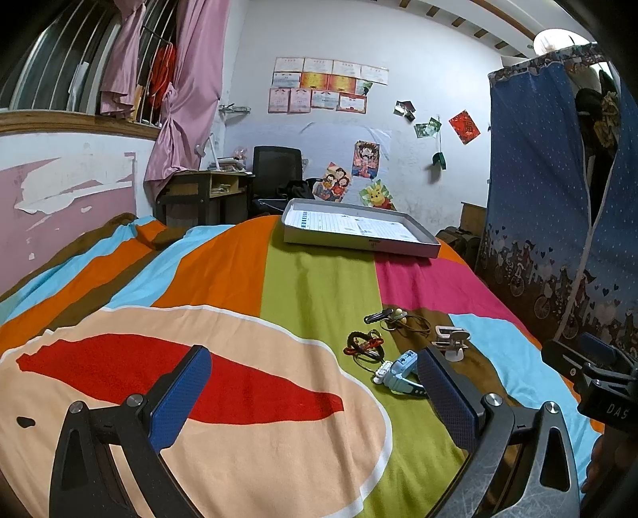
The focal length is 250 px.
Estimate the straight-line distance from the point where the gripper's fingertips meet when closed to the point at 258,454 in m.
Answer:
0.128

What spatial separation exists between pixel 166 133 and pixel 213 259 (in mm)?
1252

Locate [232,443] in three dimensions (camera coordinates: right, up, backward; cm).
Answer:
(-7.2, -14.3, -16.9)

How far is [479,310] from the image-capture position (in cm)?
42.9

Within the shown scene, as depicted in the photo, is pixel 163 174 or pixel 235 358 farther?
pixel 163 174

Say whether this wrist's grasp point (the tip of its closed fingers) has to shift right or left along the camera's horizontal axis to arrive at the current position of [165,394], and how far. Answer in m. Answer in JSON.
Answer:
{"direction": "left", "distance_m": 0.053}

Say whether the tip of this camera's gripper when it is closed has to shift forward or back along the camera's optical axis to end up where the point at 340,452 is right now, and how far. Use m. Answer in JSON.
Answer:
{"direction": "forward", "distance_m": 0.042}

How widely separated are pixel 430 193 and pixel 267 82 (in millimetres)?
2034

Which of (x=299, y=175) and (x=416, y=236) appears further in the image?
(x=299, y=175)

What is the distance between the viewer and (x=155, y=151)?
1.034 metres

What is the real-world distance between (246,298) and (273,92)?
244.3cm

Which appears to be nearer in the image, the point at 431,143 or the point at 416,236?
the point at 416,236

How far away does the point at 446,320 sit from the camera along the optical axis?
402 mm

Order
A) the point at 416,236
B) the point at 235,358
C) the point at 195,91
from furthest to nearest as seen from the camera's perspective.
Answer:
1. the point at 195,91
2. the point at 416,236
3. the point at 235,358

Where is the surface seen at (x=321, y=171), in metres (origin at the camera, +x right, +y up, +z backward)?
(0.056, 1.021, -2.218)

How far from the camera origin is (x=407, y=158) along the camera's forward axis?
214.5 centimetres

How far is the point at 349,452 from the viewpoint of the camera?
0.563 ft

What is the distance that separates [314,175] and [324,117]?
0.614 m

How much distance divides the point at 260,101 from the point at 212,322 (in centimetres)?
246.7

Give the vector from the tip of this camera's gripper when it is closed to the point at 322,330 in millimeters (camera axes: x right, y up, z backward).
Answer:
(9, -34, -187)

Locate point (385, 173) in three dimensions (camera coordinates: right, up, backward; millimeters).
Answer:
(693, 1029, -2212)

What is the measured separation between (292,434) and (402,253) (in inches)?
16.51

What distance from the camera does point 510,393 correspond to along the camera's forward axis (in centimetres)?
22.6

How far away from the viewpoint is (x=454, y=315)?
0.413 m

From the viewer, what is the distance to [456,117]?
6.342 feet

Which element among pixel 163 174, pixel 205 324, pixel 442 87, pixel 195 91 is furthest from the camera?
pixel 442 87

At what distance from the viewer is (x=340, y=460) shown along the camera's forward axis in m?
0.166
